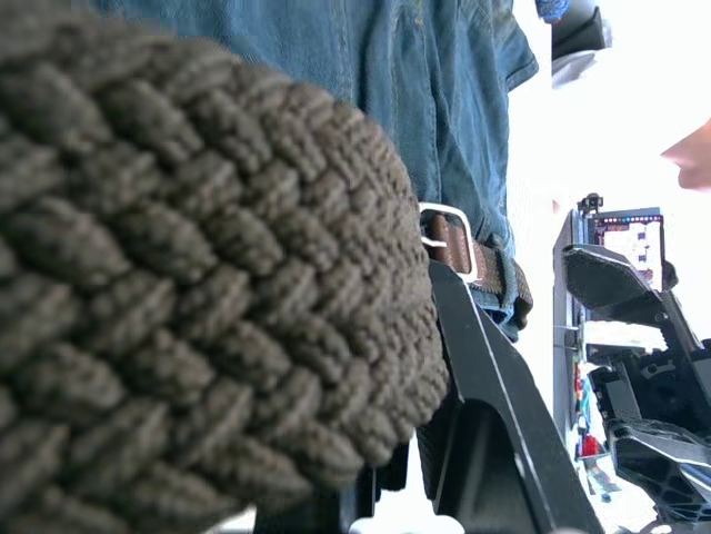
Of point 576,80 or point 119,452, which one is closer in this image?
point 119,452

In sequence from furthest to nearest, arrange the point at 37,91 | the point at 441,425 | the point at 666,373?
the point at 666,373 → the point at 441,425 → the point at 37,91

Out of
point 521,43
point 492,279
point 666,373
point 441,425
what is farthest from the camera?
point 521,43

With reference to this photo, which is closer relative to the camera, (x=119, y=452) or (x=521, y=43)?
(x=119, y=452)

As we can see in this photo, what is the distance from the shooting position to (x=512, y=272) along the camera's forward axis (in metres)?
0.31

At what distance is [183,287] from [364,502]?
0.04 m

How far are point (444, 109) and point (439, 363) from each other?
0.831ft

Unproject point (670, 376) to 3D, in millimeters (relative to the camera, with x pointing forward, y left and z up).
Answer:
(211, -156, -56)

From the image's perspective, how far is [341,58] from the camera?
20.4 centimetres

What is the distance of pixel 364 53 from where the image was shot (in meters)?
0.22

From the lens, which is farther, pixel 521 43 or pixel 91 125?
pixel 521 43

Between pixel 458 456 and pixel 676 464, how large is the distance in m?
0.13

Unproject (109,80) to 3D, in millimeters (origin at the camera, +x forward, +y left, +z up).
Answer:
(40, 23, 17)

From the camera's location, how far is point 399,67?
0.24 metres

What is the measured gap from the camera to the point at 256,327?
0.05 meters

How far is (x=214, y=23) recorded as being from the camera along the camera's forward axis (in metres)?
0.14

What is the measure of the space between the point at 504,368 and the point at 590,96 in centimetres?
93.9

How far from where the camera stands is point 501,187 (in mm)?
434

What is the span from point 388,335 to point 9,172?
41 mm

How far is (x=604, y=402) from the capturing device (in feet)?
0.73

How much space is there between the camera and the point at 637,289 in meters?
0.21

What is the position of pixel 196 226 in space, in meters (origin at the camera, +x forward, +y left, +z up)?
(0.044, 0.016, 0.004)

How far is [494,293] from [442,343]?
24.3 cm
